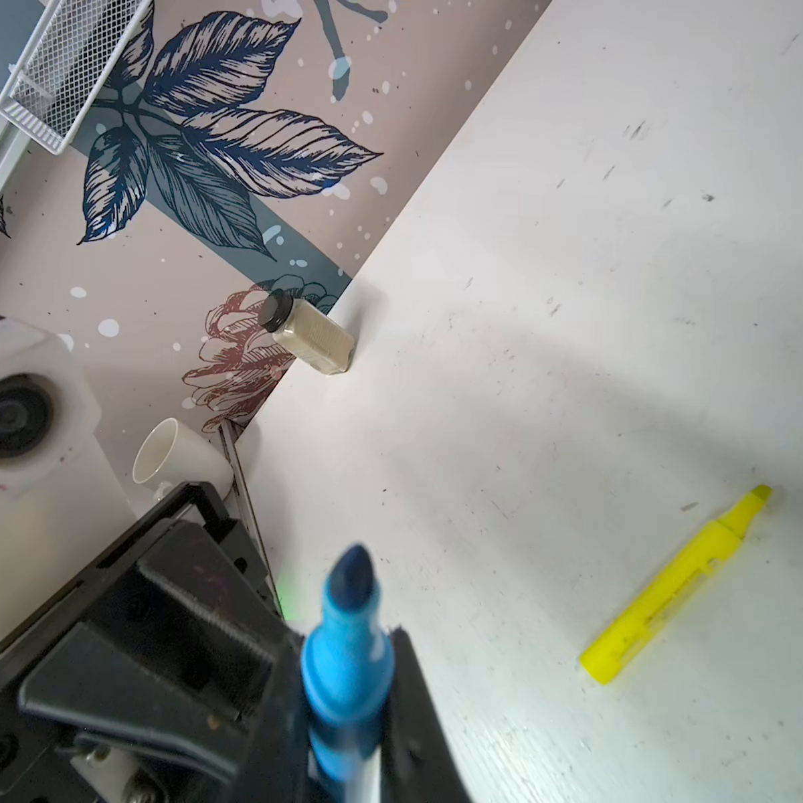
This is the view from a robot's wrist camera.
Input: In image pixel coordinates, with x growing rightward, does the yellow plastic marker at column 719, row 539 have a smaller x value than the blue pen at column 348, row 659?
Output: no
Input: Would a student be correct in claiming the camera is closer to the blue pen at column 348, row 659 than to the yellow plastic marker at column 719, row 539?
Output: yes
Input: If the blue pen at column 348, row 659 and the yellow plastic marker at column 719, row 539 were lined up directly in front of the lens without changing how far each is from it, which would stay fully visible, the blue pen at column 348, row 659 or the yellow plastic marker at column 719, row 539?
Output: the blue pen
